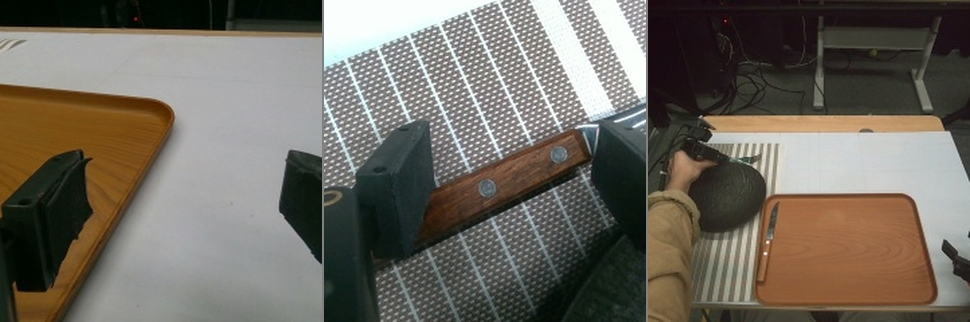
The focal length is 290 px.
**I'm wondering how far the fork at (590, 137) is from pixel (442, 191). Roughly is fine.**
0.07 m.

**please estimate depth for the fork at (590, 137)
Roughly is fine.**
0.13 m.

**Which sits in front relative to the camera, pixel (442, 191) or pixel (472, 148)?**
Pixel (442, 191).

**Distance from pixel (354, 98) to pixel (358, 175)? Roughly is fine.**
0.08 m.

